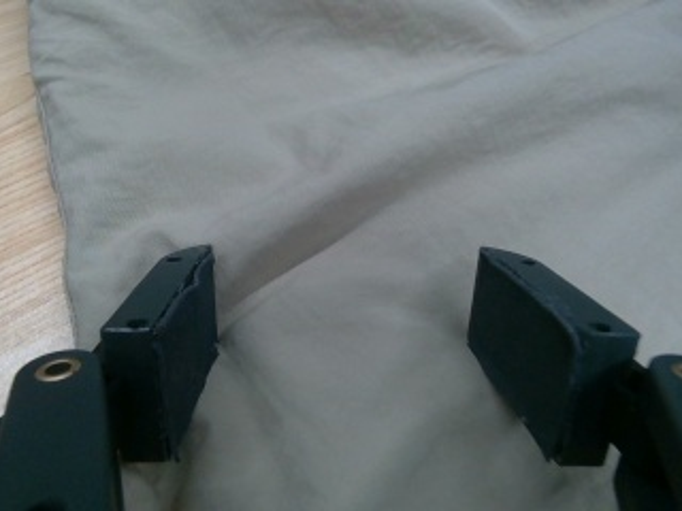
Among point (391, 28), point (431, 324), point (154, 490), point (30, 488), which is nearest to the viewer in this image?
point (30, 488)

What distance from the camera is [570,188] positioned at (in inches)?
4.62

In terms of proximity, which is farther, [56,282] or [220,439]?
[56,282]

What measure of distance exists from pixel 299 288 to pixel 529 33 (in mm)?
124

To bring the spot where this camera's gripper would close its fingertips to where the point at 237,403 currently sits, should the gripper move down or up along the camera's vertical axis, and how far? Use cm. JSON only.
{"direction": "down", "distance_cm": 2.0}

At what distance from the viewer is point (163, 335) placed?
6.5 centimetres

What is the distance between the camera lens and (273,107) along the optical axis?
0.126m

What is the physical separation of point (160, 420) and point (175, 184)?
5.9 centimetres

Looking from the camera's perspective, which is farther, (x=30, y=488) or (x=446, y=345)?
(x=446, y=345)

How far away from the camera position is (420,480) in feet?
0.269

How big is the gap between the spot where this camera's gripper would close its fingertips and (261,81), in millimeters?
65

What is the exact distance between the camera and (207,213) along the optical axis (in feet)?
0.330

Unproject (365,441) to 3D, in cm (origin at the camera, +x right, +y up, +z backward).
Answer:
(0.4, -3.3, -8.3)

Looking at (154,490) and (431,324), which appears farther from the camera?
(431,324)

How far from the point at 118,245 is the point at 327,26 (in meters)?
0.099

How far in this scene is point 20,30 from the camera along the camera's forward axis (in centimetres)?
15.8

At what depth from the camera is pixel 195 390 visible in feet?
0.255

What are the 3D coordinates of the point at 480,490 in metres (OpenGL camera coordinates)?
(0.024, -0.041, -0.082)

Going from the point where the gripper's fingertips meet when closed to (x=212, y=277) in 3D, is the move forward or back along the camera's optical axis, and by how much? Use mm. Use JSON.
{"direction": "back", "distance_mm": 25}

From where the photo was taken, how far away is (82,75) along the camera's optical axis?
12.8cm

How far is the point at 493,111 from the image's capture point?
0.127 metres

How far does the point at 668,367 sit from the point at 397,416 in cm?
4.2

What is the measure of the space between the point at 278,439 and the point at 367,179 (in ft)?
0.194

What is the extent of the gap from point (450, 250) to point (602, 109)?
7.3 cm

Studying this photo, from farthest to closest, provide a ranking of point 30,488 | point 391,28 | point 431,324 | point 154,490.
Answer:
point 391,28
point 431,324
point 154,490
point 30,488

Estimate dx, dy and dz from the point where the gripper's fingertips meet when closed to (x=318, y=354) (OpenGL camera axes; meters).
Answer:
(-0.003, -0.012, 0.024)

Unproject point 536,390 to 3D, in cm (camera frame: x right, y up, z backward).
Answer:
(3.1, -2.2, -7.7)
